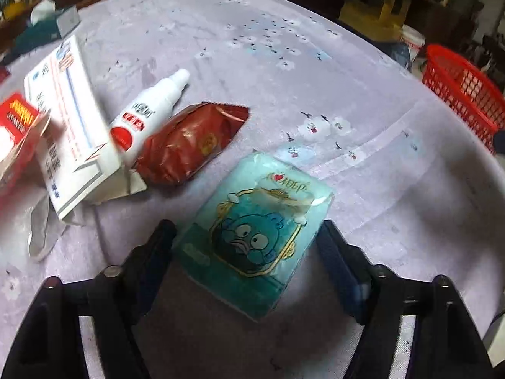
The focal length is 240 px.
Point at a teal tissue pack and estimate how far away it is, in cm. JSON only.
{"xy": [260, 232], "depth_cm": 10.1}
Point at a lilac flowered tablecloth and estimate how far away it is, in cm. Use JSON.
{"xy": [287, 67], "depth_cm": 21.8}
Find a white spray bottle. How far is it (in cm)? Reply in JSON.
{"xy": [149, 113], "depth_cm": 14.2}
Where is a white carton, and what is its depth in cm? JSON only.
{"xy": [65, 125], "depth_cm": 9.6}
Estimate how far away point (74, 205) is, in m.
0.089
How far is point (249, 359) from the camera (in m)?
0.082
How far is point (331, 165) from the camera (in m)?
0.149
